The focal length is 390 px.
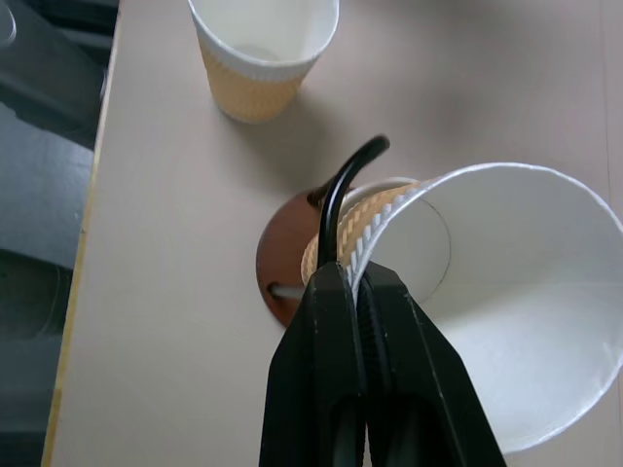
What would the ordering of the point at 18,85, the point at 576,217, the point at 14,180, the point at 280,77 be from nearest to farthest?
1. the point at 576,217
2. the point at 280,77
3. the point at 18,85
4. the point at 14,180

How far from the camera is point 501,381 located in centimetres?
11.1

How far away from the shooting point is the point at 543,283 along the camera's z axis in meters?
0.12

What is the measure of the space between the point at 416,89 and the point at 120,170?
0.720ft

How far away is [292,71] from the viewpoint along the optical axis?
190 mm

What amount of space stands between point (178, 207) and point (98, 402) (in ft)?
0.41

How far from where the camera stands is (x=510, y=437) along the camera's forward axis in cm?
9.2

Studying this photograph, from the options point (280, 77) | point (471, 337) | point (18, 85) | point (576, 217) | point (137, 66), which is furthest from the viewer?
point (18, 85)

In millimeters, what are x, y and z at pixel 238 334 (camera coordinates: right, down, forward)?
(-44, 64, 246)

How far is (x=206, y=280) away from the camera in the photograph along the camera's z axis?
24.6 cm

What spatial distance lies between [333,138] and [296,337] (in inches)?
8.74

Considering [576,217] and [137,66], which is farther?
[137,66]

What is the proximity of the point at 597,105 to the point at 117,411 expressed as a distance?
0.44 meters

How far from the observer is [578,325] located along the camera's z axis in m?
0.10

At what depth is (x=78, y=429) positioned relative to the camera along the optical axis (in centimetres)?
22.3

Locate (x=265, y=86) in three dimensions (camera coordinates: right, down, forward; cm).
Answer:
(-2.1, -7.7, 20.0)

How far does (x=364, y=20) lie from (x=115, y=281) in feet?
0.84

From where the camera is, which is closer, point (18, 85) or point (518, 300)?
point (518, 300)

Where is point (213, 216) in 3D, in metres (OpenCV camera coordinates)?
(-0.060, -0.011, 0.251)

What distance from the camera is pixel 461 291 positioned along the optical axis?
15.2 cm

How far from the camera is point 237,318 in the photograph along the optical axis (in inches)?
9.71

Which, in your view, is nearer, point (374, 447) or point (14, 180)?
point (374, 447)

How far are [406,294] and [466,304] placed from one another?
0.09m
